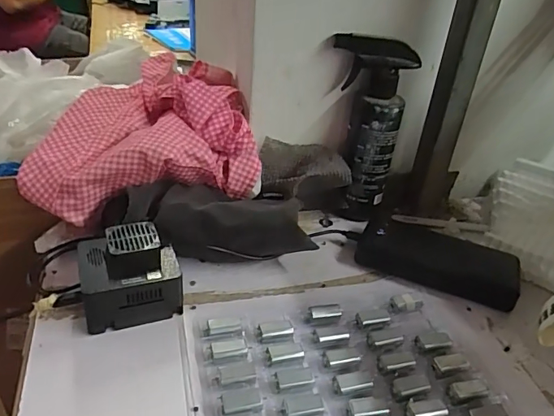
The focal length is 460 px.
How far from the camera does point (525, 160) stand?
2.031ft

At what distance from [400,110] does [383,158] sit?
56 millimetres

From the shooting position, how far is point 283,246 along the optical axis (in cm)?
44.7

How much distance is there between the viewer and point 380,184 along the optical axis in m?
0.536

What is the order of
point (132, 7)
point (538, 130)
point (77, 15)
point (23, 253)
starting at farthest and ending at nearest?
1. point (77, 15)
2. point (132, 7)
3. point (538, 130)
4. point (23, 253)

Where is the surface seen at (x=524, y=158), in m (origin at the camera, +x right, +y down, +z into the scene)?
(0.337, -0.067, 0.630)

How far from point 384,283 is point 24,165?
37.2 centimetres

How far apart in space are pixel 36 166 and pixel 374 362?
1.185 feet

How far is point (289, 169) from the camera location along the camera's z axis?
0.544 metres

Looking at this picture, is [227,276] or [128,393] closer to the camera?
[128,393]

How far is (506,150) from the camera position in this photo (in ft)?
2.078

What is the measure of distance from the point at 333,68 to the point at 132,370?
13.79 inches

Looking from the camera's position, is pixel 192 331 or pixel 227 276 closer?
pixel 192 331

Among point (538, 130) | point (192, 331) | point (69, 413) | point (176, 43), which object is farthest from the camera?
point (176, 43)

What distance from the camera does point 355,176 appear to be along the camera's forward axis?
52.6 centimetres

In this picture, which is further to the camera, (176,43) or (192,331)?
(176,43)

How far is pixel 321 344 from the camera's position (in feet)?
1.238

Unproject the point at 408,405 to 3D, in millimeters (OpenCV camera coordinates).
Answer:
(95, 142, 334)

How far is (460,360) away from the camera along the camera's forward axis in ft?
1.221

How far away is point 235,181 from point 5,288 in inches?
11.02

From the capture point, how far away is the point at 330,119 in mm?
529

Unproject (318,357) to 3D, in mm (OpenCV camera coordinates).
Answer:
(32, 118, 366)

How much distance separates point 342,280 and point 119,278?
0.211 metres
